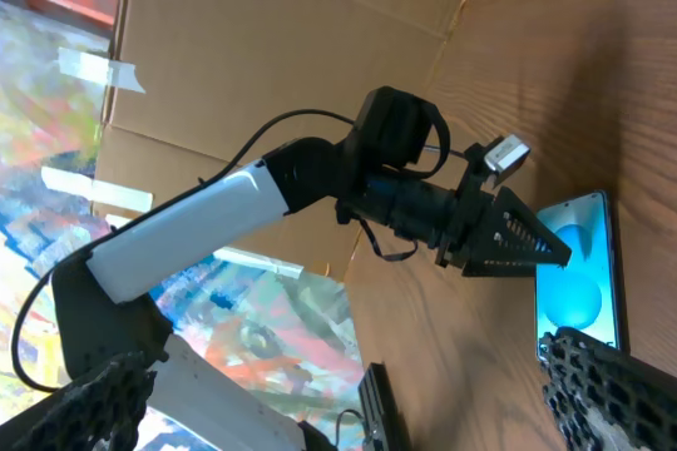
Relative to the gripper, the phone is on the right.
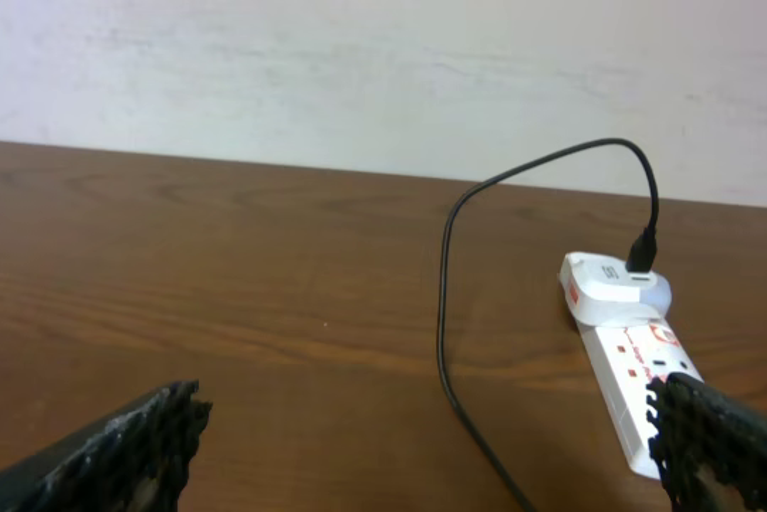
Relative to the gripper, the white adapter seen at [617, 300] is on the right.
